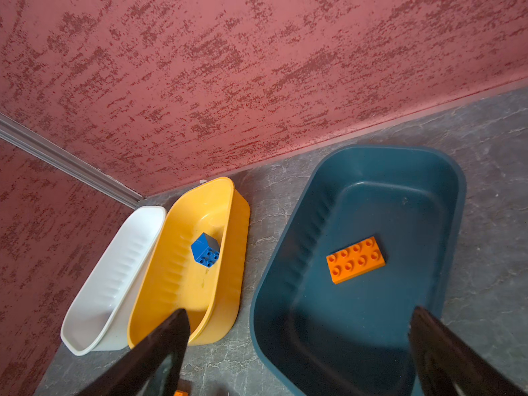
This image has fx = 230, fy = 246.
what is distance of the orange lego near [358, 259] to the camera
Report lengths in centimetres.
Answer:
25.9 centimetres
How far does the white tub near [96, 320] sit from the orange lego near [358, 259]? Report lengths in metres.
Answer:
0.529 metres
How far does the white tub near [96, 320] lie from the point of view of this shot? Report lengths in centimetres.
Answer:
44.5 centimetres
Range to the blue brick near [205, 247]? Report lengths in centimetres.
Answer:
37.0 centimetres
